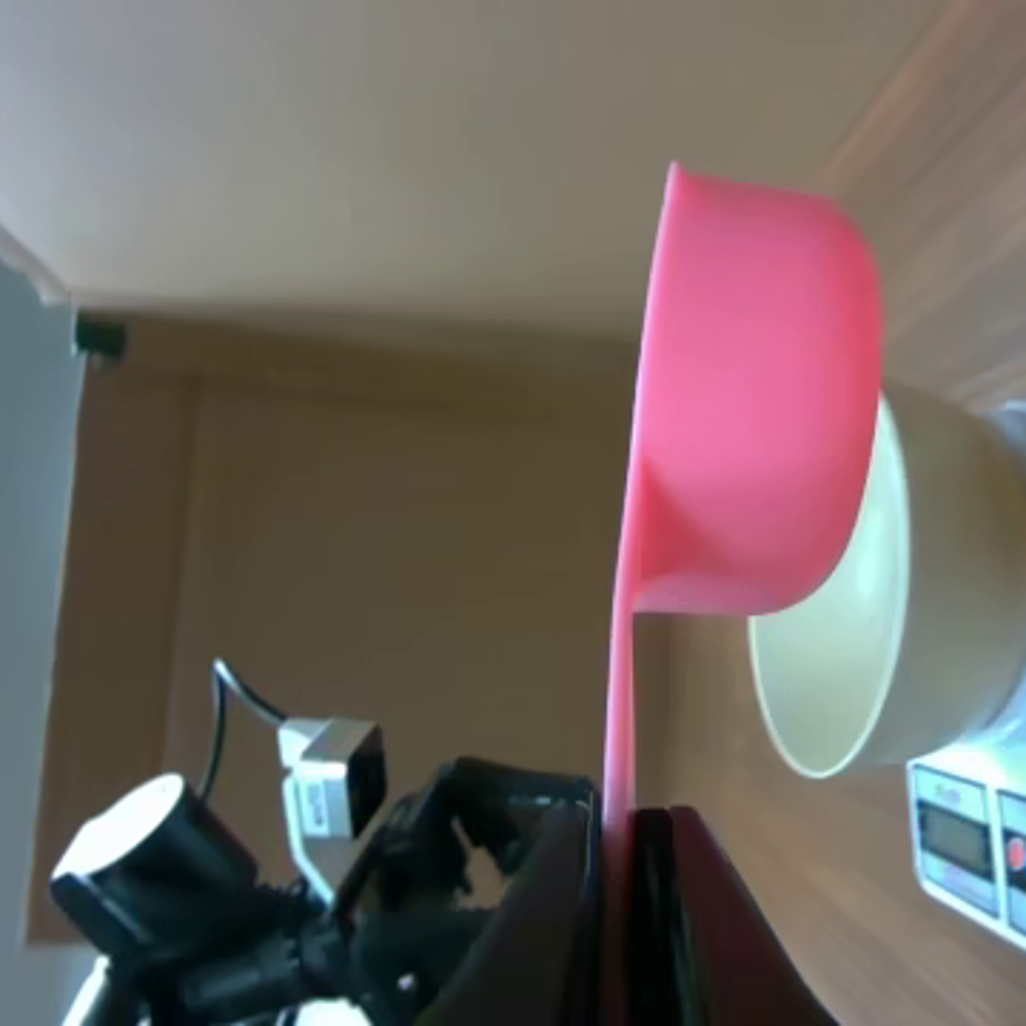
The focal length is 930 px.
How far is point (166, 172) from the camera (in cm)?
78.9
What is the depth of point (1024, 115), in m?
0.441
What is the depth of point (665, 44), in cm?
58.4
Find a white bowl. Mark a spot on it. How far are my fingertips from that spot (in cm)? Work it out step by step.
Where the fingertips would meet: at (629, 851), depth ≈ 9.5 cm
White bowl: at (921, 628), depth ≈ 30.1 cm
Ahead = object depth - fingertip depth = 30.1 - 9.5 = 20.6 cm
Right of the fingertips ≈ 9.5 cm
Down from the fingertips ≈ 0.3 cm
Straight-line distance = √(ahead² + right² + down²) = √(20.6² + 9.5² + 0.3²) = 22.7 cm
